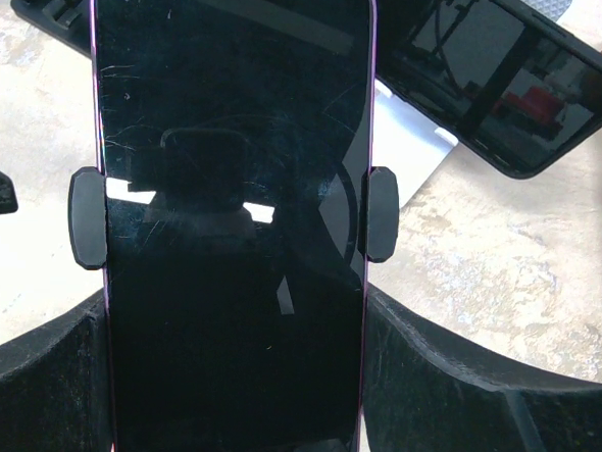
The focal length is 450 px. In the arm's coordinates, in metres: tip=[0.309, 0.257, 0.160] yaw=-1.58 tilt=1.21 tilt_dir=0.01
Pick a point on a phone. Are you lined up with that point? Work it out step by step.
Phone: at (233, 69)
Where the gripper would land if lowered straight down: (241, 288)
Offset right in the image ≈ 0.003 m
Offset up in the image ≈ 0.041 m
Image right, in the arm's axes = (cos(yaw), sin(yaw)) = (cos(-1.58), sin(-1.58)) = (-0.009, -1.000)
Image up, in the arm's axes = (-sin(yaw), cos(yaw)) = (1.000, -0.009)
Move = offset right × image right + offset up × image up = 0.003 × (-0.009, -1.000) + 0.041 × (1.000, -0.009) = (0.041, -0.003) m
Target = tip + move = (0.309, 0.257) + (0.041, -0.003) = (0.350, 0.254) m
Distance to move = √(0.041² + (-0.003)²) = 0.041 m
Lined up (within 0.02 m)? 0.041 ≥ 0.02, so no
